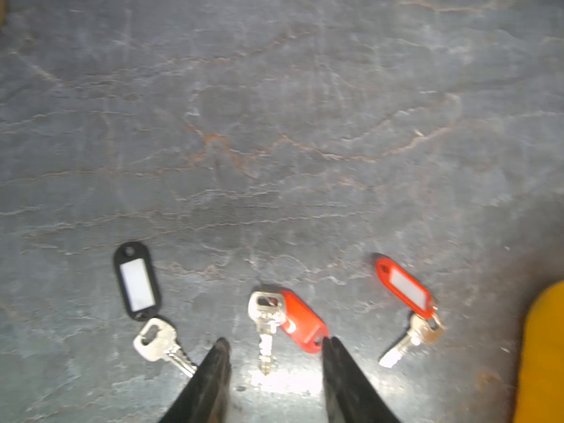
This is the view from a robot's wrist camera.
**Question:** An arm moving in from the image's right side grabs the first object it reaches horizontally. Which is it, the black-tagged key near 134,268 or the red tag near 402,284?
**Answer:** the red tag

**Question:** Suppose a hand passes sideways just in front of the lens, blocking the red tag near 402,284 later than the black-tagged key near 134,268. From which side, right or left, did it enter?
**Answer:** left

